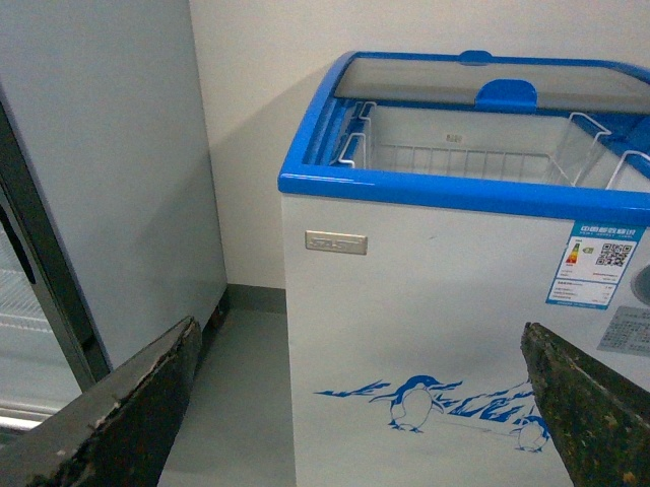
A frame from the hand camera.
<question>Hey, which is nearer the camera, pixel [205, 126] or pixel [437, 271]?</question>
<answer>pixel [437, 271]</answer>
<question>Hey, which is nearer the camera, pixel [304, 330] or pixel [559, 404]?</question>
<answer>pixel [559, 404]</answer>
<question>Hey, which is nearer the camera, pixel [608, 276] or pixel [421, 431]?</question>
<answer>pixel [608, 276]</answer>
